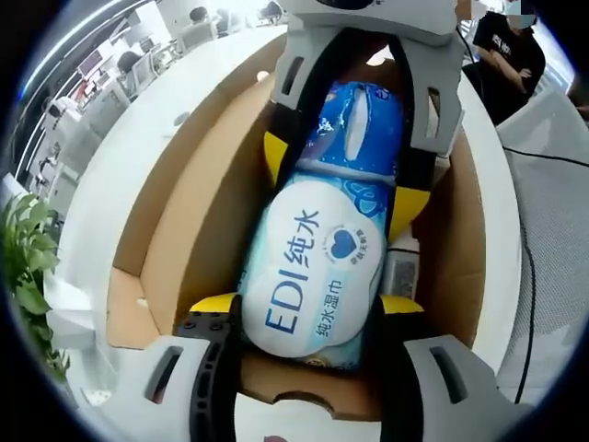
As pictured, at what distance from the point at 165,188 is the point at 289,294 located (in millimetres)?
185

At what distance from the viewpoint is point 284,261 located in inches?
4.25

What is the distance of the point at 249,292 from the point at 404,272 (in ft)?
0.308

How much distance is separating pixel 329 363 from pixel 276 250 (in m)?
0.074

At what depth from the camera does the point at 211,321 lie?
0.072m

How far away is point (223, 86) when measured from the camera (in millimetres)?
228

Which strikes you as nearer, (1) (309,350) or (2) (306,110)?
(1) (309,350)

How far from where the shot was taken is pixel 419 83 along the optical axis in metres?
0.062

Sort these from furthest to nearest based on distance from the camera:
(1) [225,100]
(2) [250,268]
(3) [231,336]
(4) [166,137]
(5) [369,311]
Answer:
1. (4) [166,137]
2. (1) [225,100]
3. (2) [250,268]
4. (5) [369,311]
5. (3) [231,336]

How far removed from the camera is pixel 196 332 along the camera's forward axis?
0.061 m

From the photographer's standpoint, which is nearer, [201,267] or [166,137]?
[201,267]

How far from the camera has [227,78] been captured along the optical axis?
21.8cm

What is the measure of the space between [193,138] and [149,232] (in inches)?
5.00

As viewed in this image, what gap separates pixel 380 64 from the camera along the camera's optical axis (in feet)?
0.505

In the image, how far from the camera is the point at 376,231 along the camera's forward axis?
4.21 inches

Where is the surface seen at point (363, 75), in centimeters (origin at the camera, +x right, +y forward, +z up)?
(6.8, 16.9, 15.5)

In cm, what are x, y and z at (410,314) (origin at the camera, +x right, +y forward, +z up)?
(5.2, 7.3, -4.8)
